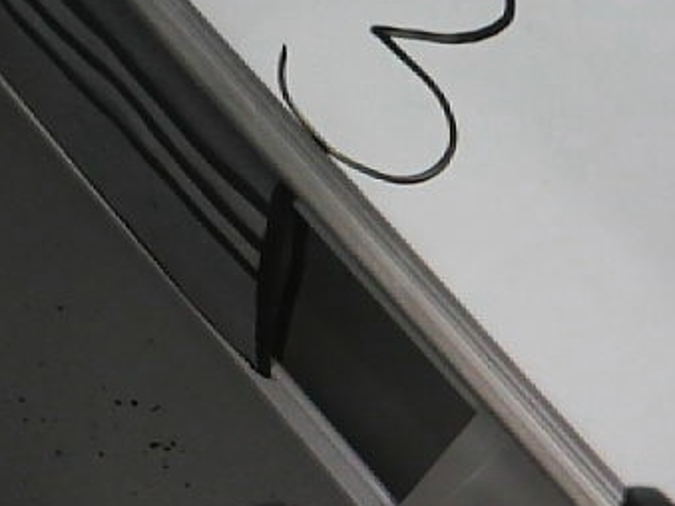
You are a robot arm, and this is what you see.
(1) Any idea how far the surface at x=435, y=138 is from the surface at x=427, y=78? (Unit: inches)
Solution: approx 0.8 inches
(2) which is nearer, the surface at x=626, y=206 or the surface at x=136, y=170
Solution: The surface at x=626, y=206 is closer to the camera.
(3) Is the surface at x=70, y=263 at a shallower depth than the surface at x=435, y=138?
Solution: no
